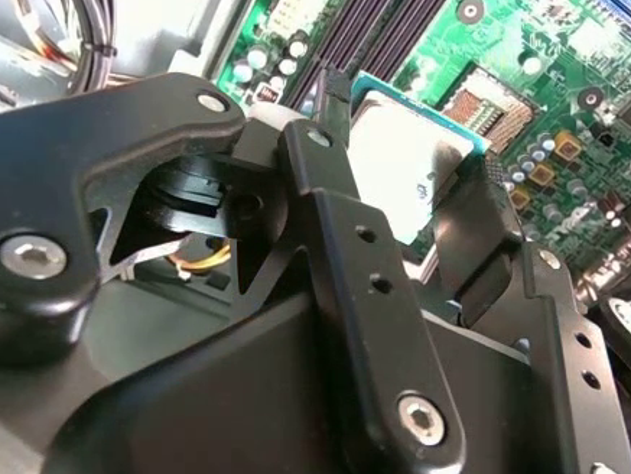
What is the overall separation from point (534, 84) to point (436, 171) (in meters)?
0.13

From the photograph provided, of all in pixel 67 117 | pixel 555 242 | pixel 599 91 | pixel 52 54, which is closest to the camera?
pixel 67 117

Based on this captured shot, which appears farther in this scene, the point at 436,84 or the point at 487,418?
the point at 436,84

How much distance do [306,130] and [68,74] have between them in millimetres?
151

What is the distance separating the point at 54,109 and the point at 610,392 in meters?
0.10

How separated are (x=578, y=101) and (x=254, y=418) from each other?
0.26 meters

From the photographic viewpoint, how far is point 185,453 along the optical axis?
0.06 m

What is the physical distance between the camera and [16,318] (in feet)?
0.22

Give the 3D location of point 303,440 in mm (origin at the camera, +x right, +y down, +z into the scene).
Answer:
(-1, 25, 68)

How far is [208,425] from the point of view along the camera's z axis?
6.5 cm

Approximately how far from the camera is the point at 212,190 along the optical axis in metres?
0.12

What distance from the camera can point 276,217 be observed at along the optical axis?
0.389 ft

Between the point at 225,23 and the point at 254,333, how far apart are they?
221 mm

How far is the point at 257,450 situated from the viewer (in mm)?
65

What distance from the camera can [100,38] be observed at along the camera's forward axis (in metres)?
0.23

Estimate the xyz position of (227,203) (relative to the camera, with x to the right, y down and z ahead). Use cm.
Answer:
(-1.8, -0.7, 11.9)

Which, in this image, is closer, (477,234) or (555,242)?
(477,234)

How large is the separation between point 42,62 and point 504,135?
0.20 meters

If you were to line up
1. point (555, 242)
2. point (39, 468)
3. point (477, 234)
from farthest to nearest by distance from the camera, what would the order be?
point (555, 242), point (477, 234), point (39, 468)

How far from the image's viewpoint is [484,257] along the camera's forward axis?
0.446ft

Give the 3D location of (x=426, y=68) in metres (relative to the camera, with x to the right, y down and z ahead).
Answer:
(0.051, -0.077, 0.264)

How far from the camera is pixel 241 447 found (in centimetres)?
6.4

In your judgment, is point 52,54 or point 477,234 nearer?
point 477,234
